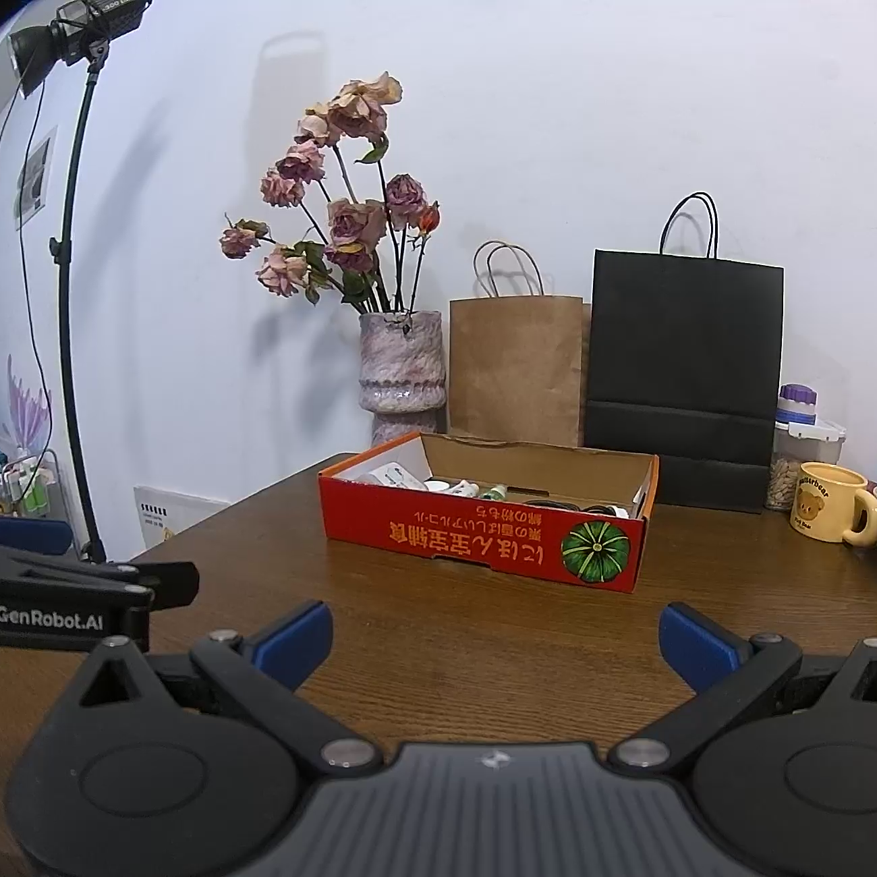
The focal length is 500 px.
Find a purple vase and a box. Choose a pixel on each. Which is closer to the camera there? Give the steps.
Purple vase: at (404, 372), depth ≈ 70.4 cm
Box: at (591, 549), depth ≈ 42.6 cm
Comparison: 42.6 < 70.4
Answer: box
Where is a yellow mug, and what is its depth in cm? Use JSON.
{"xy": [832, 494], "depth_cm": 51.0}
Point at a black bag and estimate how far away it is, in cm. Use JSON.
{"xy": [685, 333], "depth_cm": 59.3}
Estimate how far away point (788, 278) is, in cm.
62.0
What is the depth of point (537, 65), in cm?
60.3
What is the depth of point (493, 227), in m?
0.720
